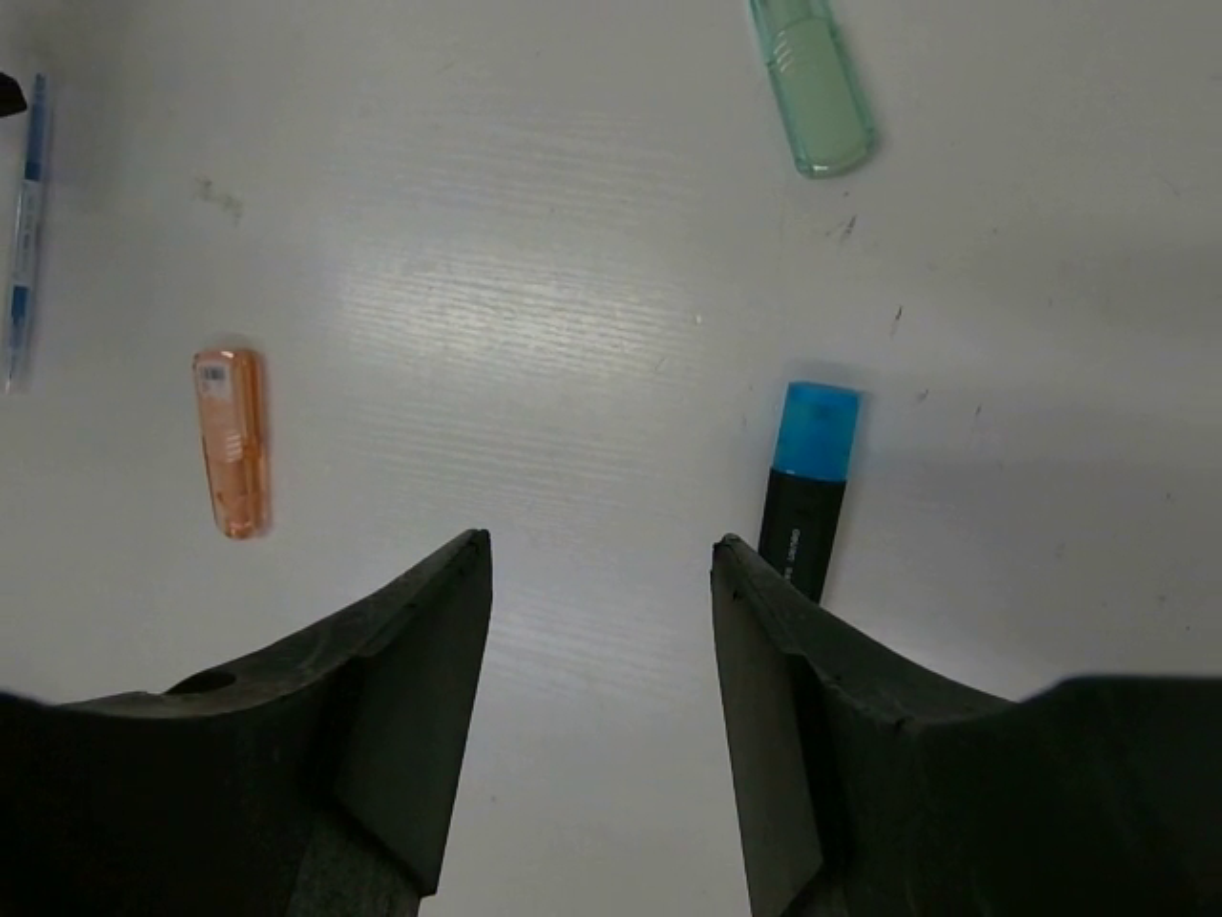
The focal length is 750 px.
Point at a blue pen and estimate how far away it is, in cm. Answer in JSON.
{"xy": [23, 281], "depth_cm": 34.9}
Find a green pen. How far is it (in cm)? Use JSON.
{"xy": [825, 113], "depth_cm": 25.2}
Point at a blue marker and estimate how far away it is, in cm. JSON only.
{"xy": [808, 478], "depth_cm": 26.9}
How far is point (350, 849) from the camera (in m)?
0.077
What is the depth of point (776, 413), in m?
0.282
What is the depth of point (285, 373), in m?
0.325
